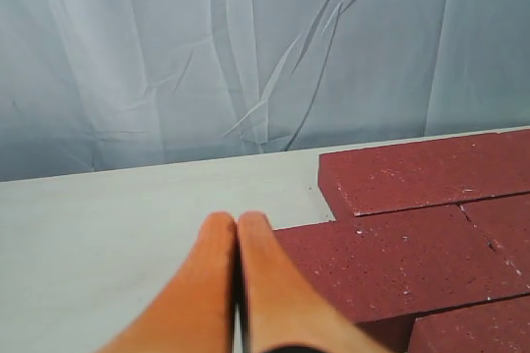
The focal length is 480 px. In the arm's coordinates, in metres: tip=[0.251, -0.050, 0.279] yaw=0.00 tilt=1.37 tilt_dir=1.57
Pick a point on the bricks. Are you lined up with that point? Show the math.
Bricks: at (389, 251)
Spot straight below the gripper: below the image
Gap right in the image: about 0.152 m
Gap up in the image: about 0.241 m
Image right, in the arm's axes = (cos(yaw), sin(yaw)) = (cos(0.00), sin(0.00)) = (1.000, 0.000)
Image up, in the arm's axes = (-sin(yaw), cos(yaw)) = (0.000, 1.000)
Move = gap right * image right + gap up * image up = 0.152 * (1.000, 0.000) + 0.241 * (0.000, 1.000) = (0.152, 0.241) m
Goal = tip + move = (0.251, -0.050) + (0.152, 0.241) = (0.403, 0.191) m
Distance to move = sqrt(0.152^2 + 0.241^2) = 0.285 m
Lined up (within 0.02 m)? 0.285 >= 0.02, so no
